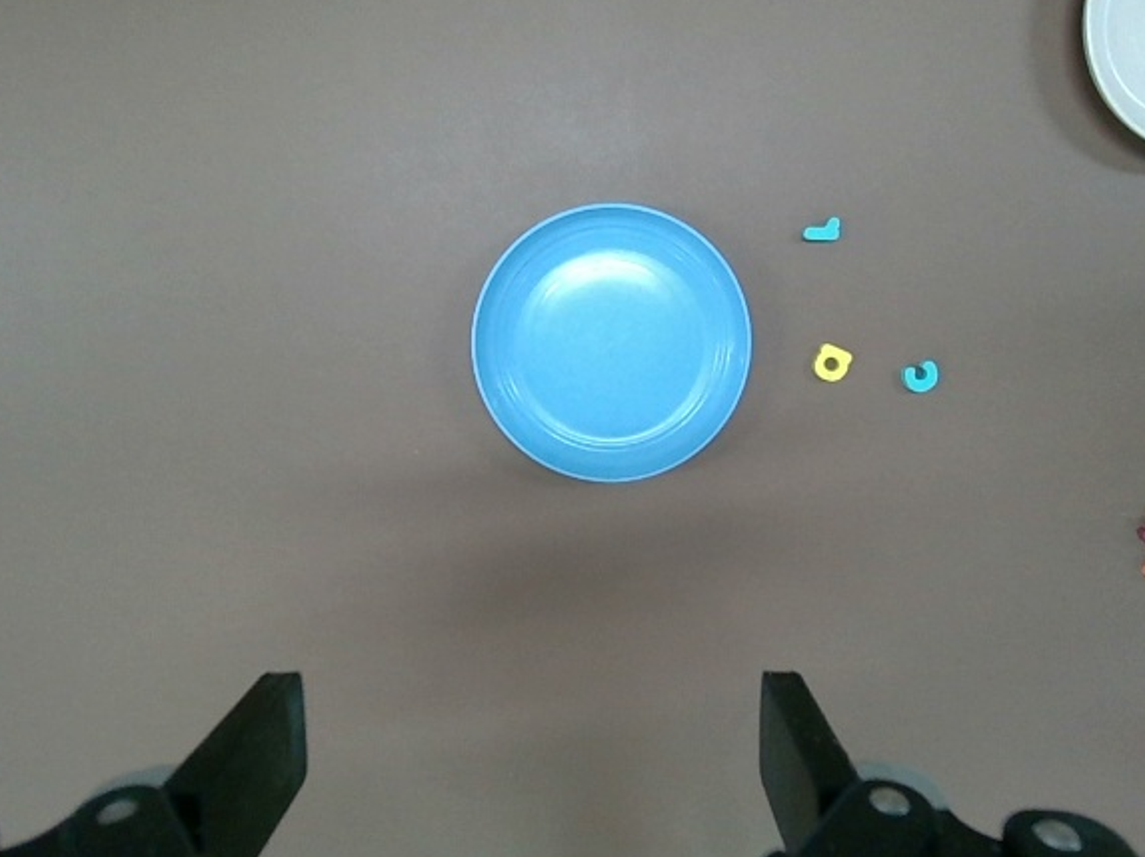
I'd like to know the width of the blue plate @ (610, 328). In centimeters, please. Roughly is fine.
20cm.
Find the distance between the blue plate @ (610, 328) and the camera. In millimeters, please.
563mm.
